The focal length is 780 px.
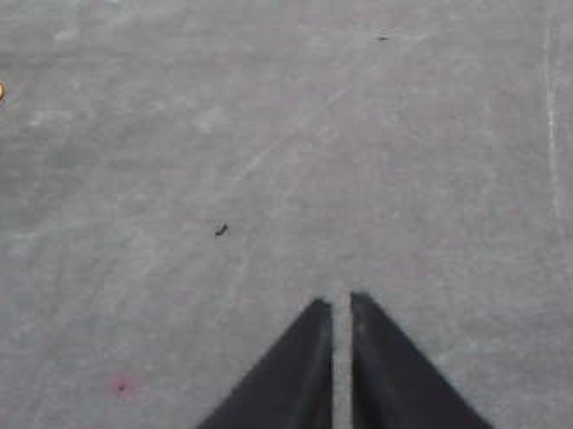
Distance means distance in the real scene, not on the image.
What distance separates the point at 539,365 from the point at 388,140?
0.446 feet

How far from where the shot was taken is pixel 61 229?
1.057 ft

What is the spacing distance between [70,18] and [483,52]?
24.8cm

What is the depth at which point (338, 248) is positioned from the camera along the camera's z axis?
30.3cm

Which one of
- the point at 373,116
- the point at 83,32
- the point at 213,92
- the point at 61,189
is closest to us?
the point at 61,189

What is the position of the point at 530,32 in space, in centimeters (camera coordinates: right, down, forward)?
(14.0, -10.4, 43.3)

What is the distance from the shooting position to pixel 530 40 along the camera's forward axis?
426 millimetres

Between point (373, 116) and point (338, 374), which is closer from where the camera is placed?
point (338, 374)

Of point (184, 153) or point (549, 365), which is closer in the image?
point (549, 365)

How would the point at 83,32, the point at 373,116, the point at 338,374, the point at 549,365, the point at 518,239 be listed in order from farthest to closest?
the point at 83,32
the point at 373,116
the point at 518,239
the point at 549,365
the point at 338,374

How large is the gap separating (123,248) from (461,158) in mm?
149

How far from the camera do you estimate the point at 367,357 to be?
0.104 m

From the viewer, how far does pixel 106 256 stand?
30.8 centimetres

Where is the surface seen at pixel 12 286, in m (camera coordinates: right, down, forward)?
(-0.099, 0.026, 0.299)

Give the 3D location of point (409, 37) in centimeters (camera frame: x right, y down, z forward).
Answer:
(7.0, -10.1, 43.7)

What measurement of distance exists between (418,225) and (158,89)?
16.6cm

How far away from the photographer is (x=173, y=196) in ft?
1.097

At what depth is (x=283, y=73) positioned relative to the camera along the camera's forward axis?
1.349 ft

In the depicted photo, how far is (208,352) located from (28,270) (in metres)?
0.082

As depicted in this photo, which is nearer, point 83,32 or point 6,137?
point 6,137

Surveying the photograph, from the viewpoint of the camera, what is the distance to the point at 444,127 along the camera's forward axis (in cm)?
36.3

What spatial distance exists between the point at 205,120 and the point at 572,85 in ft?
0.610

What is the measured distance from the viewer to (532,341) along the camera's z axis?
262 millimetres
